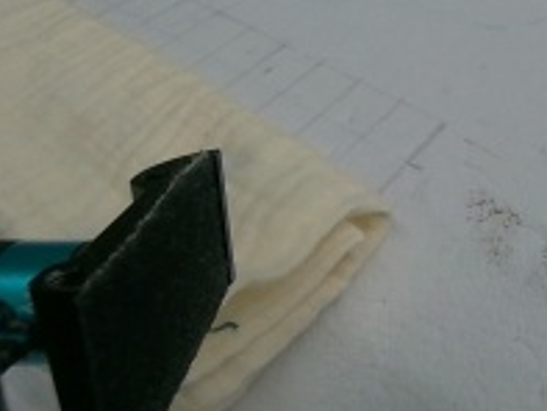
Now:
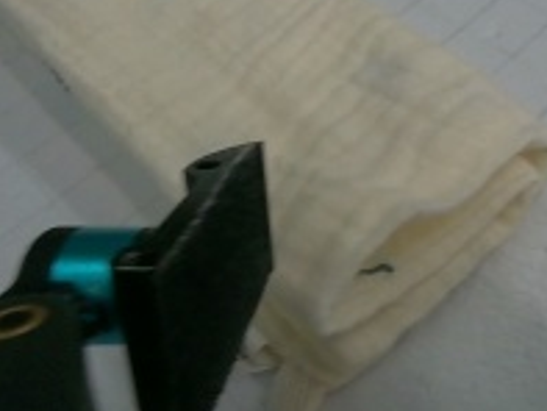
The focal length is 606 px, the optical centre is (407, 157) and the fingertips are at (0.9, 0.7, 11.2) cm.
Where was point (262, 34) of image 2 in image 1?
[132, 133]
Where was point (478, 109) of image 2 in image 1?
[310, 188]
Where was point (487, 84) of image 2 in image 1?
[323, 165]
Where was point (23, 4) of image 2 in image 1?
out of view
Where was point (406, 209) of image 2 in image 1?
[245, 278]
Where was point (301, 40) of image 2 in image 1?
[165, 136]
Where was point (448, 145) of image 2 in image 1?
[282, 223]
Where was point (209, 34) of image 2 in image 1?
[86, 136]
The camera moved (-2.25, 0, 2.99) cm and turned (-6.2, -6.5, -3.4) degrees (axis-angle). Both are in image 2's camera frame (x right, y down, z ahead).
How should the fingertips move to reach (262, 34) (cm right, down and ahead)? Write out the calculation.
Match in image 1: (132, 133)
Lens distortion: small
With the camera's turn undone = (132, 133) rotated by (6.2, 6.5, 3.4) degrees = (212, 55)
Disparity in x = 212 - 262 = -50 px
Pixels from centre = 212 - 407 = -195 px
Depth = (focal length * move right - pixels from centre * move ahead) / disparity = (606 * (-2.25) - (-195) * 2.99) / (-50) = (-1363.5 - (-583.05)) / (-50) = -780.45 / (-50) = 15.6 cm
Right of the camera = (x - centre x) * depth / focal length = (262 - 407) * 15.6 / 606 = -3.7 cm
Down from the camera = (y - centre y) * depth / focal length = (34 - 157) * 15.6 / 606 = -3.2 cm
From the fingertips = (right, down, depth) - fingertips = (-3.7, -3.2, 15.6) - (0.9, 0.7, 11.2) = (-4.6, -3.9, 4.4) cm
Between the fingers? no
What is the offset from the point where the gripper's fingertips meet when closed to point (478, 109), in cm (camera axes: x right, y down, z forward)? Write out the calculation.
Match in image 1: (310, 188)
Lens distortion: small
With the camera's turn undone = (310, 188) rotated by (6.2, 6.5, 3.4) degrees = (380, 119)
Disparity in x = 380 - 478 = -98 px
Pixels from centre = 380 - 407 = -27 px
Depth = (focal length * move right - pixels from centre * move ahead) / disparity = (606 * (-2.25) - (-27) * 2.99) / (-98) = (-1363.5 - (-80.73)) / (-98) = -1282.77 / (-98) = 13.1 cm
Right of the camera = (x - centre x) * depth / focal length = (478 - 407) * 13.1 / 606 = 1.5 cm
Down from the camera = (y - centre y) * depth / focal length = (109 - 157) * 13.1 / 606 = -1.0 cm
From the fingertips = (right, down, depth) - fingertips = (1.5, -1.0, 13.1) - (0.9, 0.7, 11.2) = (0.6, -1.7, 1.9) cm
Between the fingers? no
